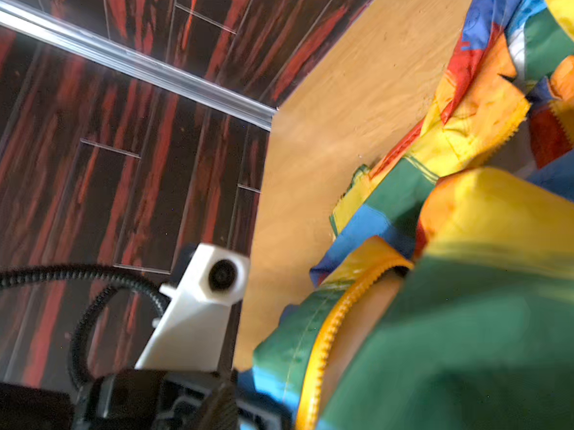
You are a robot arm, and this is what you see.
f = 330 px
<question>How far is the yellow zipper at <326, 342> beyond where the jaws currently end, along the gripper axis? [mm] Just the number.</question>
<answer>36</answer>
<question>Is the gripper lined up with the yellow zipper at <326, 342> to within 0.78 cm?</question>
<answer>No.</answer>
